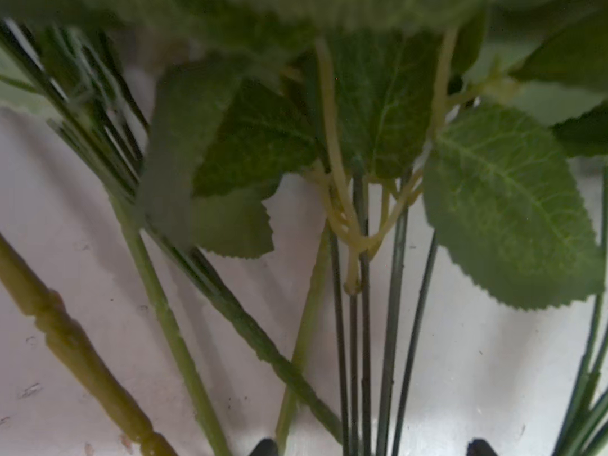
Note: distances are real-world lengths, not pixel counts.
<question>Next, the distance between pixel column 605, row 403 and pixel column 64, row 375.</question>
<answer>approximately 173 millimeters</answer>
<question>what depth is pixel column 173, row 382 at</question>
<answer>approximately 138 millimeters</answer>
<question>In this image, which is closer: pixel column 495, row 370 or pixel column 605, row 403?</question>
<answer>pixel column 605, row 403</answer>
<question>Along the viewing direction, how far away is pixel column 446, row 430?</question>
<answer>approximately 128 millimeters</answer>
